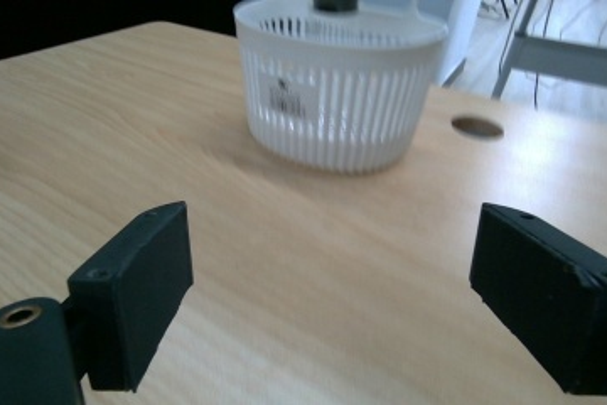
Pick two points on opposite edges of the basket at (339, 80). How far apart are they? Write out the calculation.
True span ≈ 13.7 cm
Edge pixels: (245, 86), (429, 86)
Span in the image = 429 - 245 = 184 px
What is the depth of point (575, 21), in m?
1.668
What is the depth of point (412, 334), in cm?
18.6
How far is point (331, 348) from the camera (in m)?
0.179
